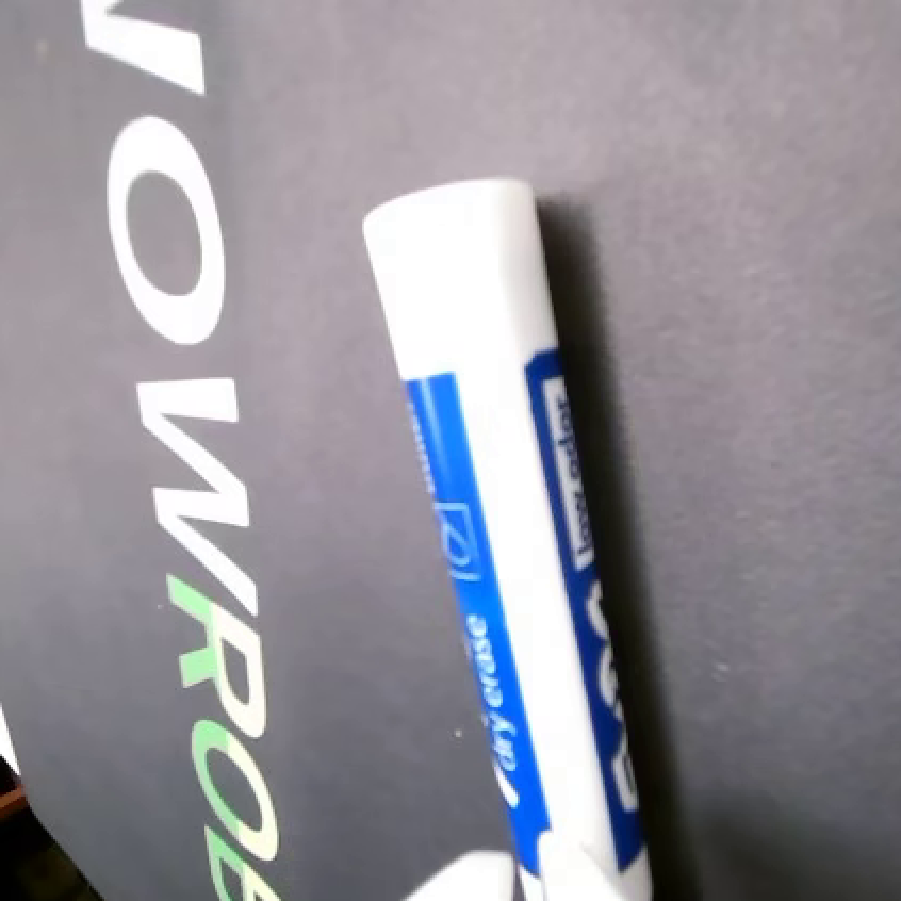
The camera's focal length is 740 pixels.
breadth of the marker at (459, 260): 0.017 m
